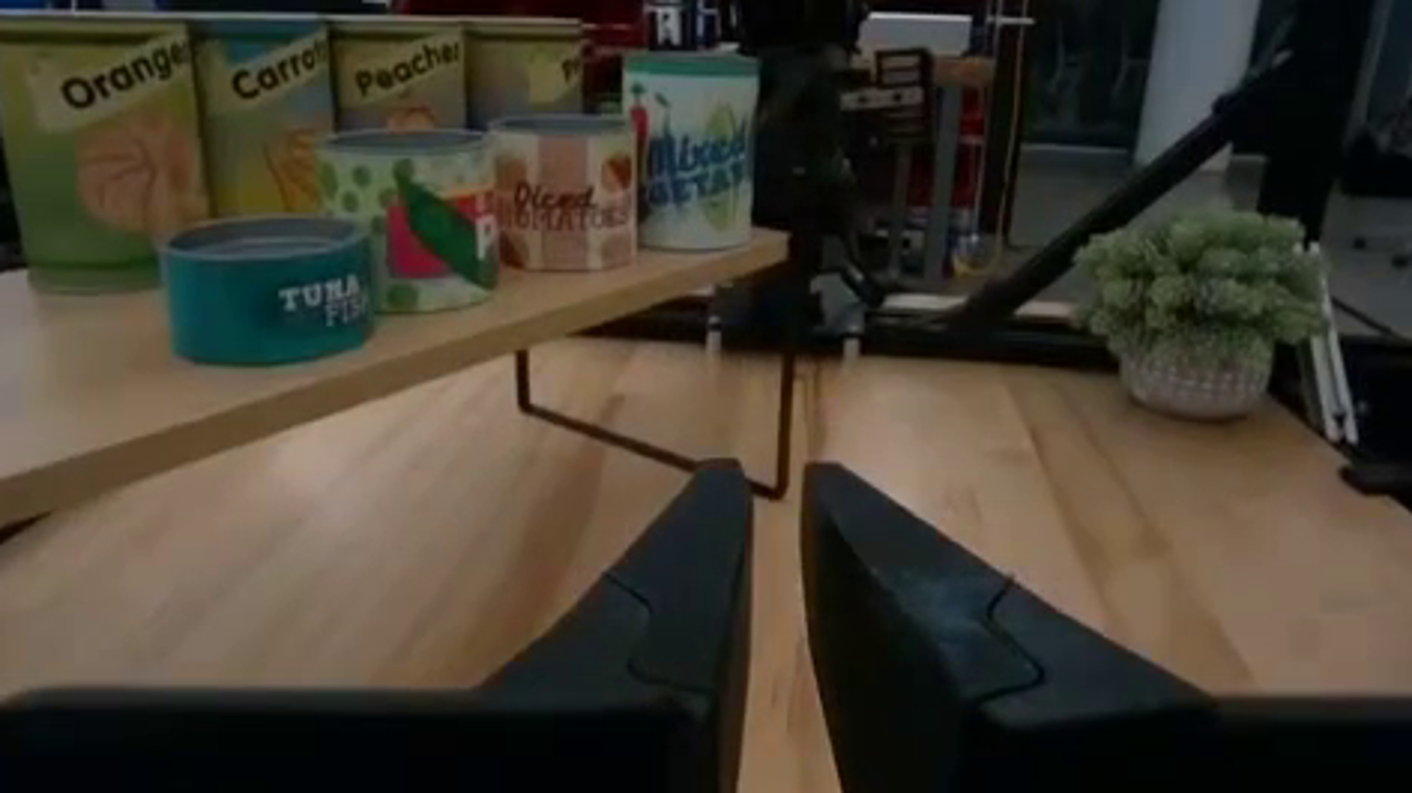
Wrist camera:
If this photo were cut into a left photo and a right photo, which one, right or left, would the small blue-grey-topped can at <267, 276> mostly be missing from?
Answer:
right
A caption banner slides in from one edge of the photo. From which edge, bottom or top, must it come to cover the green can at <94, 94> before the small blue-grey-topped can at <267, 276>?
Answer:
top
